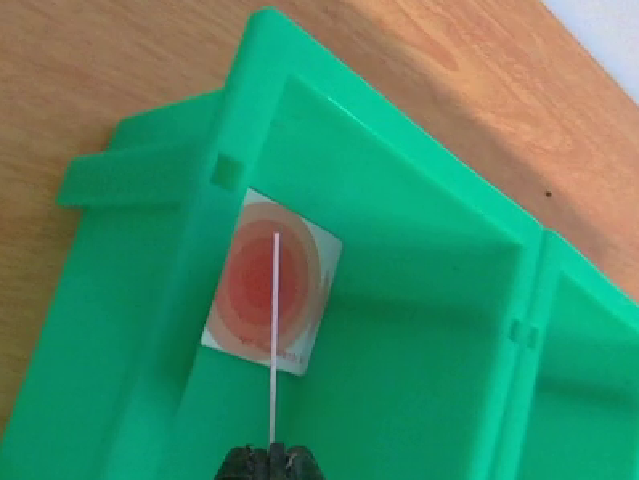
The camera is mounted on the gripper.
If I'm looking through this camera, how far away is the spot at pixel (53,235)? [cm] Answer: 17.3 cm
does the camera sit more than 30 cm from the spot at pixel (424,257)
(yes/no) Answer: no
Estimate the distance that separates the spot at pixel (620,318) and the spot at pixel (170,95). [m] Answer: 0.189 m
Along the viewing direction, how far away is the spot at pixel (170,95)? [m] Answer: 0.198 m
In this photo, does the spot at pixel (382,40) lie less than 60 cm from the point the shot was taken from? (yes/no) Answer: yes
